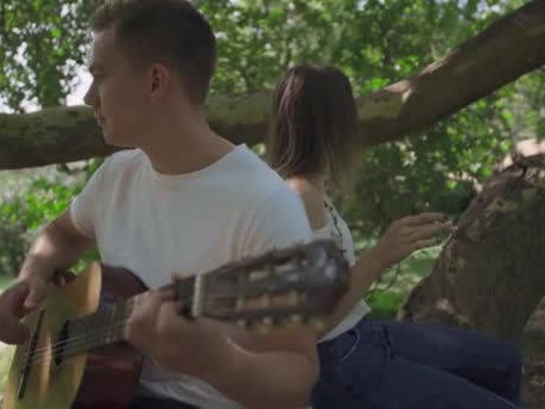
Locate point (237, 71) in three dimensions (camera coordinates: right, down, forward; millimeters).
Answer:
(-303, -1145, 7697)

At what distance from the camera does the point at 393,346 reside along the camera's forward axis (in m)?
2.98

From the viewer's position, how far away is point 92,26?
2.32m

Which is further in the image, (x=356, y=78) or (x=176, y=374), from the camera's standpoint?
(x=356, y=78)

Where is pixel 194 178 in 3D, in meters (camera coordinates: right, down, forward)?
(-0.19, -0.06, 2.15)

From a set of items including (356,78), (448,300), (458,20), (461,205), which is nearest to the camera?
(448,300)

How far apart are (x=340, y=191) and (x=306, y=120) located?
316mm

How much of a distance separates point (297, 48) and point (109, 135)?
6.57 metres

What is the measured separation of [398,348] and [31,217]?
4.42 meters

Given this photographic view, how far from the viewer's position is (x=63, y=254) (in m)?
2.70

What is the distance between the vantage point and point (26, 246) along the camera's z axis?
1426 centimetres

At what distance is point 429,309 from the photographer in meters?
4.16

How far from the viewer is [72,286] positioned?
7.63 feet

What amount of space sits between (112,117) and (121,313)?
55 cm

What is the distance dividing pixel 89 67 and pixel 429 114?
98.0 inches

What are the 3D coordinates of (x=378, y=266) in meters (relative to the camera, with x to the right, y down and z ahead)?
(0.34, 0.20, 2.88)

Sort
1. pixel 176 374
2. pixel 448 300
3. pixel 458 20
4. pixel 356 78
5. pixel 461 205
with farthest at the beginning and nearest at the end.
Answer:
pixel 461 205
pixel 458 20
pixel 356 78
pixel 448 300
pixel 176 374

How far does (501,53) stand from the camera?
4347 millimetres

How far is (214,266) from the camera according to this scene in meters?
2.05

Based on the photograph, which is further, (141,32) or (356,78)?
(356,78)

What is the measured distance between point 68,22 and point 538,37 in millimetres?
3750

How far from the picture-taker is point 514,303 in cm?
432

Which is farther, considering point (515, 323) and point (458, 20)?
point (458, 20)
